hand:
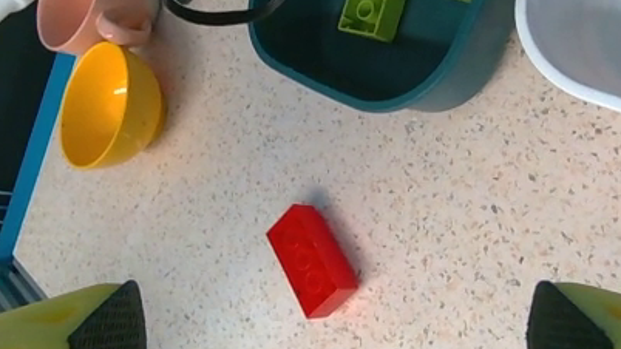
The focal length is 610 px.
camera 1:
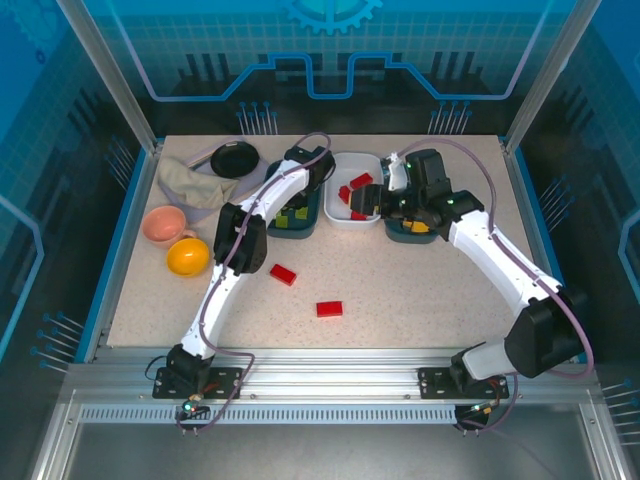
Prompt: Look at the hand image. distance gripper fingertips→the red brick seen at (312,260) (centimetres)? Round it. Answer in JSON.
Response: {"estimate_cm": 28}

